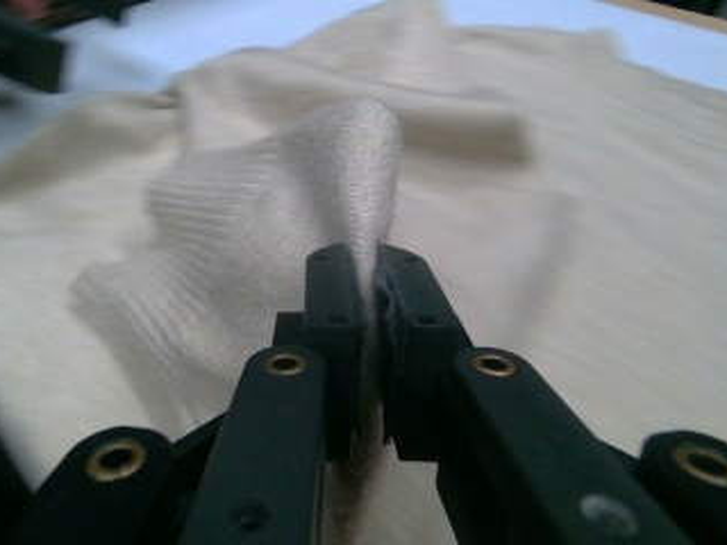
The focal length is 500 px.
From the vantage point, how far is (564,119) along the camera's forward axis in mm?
284

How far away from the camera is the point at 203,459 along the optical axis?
2.59 inches

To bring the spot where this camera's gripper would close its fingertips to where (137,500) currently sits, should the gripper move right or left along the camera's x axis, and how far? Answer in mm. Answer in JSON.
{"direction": "left", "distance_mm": 23}

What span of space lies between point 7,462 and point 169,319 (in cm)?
6.6

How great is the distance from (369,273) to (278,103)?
173 millimetres

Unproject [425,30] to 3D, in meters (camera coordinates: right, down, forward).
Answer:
(0.041, -0.163, 0.337)

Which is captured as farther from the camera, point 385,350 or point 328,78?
point 328,78

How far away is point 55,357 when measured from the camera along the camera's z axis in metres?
0.16

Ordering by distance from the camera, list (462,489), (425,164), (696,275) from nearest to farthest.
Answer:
(462,489) < (696,275) < (425,164)

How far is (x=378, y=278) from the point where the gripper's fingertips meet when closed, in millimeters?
13

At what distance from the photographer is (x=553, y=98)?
0.30m

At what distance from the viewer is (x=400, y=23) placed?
13.07 inches

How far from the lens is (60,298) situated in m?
0.17

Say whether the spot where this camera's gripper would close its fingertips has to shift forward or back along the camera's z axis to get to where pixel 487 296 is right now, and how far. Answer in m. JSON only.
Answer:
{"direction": "forward", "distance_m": 0.079}

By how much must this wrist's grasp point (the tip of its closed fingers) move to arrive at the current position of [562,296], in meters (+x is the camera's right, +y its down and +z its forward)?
(0.076, 0.003, 0.081)

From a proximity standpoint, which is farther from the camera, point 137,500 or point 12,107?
point 12,107

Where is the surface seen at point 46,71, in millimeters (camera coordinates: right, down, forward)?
(-123, -78, 180)

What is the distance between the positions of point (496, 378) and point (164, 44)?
13.62 inches

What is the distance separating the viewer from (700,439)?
0.211 ft

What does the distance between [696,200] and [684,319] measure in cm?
7.9

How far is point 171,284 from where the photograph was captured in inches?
6.60

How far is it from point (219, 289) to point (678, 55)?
367 mm

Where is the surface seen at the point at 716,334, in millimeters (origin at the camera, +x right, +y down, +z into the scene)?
(126, 22, 187)

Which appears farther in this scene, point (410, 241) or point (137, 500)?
point (410, 241)

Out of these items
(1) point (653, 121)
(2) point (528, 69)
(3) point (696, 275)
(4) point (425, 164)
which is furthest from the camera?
(2) point (528, 69)

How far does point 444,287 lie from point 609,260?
7.2 cm

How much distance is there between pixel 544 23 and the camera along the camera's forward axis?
1.267 feet
